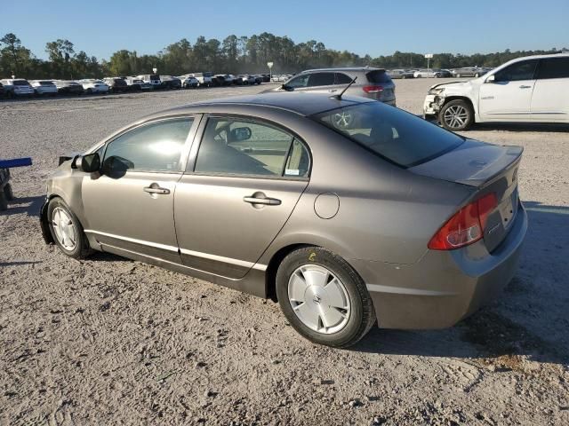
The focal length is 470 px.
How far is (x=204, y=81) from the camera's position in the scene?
62.2m

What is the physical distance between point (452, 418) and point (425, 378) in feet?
1.12

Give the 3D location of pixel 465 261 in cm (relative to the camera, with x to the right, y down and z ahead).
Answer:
(99, 26, 256)

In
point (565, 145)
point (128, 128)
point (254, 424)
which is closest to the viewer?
point (254, 424)

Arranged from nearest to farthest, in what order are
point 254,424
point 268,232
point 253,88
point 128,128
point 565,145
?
point 254,424
point 268,232
point 128,128
point 565,145
point 253,88

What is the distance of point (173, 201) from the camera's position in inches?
141

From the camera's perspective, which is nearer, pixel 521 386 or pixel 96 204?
pixel 521 386

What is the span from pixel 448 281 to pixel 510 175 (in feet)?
3.02

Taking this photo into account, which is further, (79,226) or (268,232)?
(79,226)

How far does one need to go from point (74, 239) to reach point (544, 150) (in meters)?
8.17

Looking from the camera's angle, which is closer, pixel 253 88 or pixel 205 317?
pixel 205 317

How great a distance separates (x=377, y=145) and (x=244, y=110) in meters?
1.03

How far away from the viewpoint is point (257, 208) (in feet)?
10.2

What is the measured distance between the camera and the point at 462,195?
2.54 meters

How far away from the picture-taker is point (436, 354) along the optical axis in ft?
9.63

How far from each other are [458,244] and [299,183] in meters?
1.03

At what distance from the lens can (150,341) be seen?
3.25m

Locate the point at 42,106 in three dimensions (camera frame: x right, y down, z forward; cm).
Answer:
(-1621, -717, 3141)

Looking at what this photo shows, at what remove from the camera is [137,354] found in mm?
3102

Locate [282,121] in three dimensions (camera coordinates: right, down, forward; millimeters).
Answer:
(-15, -627, 3197)

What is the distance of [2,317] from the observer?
3.68 metres

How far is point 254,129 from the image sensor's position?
3.41m

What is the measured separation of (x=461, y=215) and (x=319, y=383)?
4.09 feet
